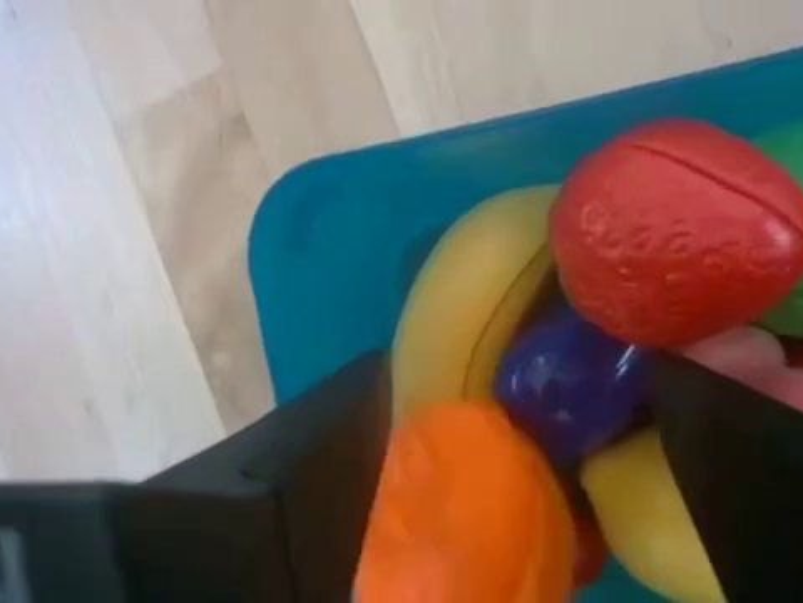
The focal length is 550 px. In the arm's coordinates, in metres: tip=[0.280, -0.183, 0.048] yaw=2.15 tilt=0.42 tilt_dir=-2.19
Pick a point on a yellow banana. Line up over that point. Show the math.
Yellow banana: at (454, 319)
Spot straight below the gripper: (520, 389)
Error right in the image ≈ -0.012 m
Error up in the image ≈ 0.015 m
Image right, in the arm's axes = (cos(yaw), sin(yaw)) = (cos(2.15), sin(2.15)) = (-0.547, 0.837)
Image up, in the arm's axes = (-sin(yaw), cos(yaw)) = (-0.837, -0.547)
Move = error right · image right + error up · image up = -0.012 · (-0.547, 0.837) + 0.015 · (-0.837, -0.547) = (-0.006, -0.018) m
Target = tip + move = (0.280, -0.183) + (-0.006, -0.018) = (0.274, -0.201) m
Length of the move = √((-0.006)² + (-0.018)²) = 0.019 m
Lined up to begin with (within 0.02 m)? 0.019 < 0.02, so yes
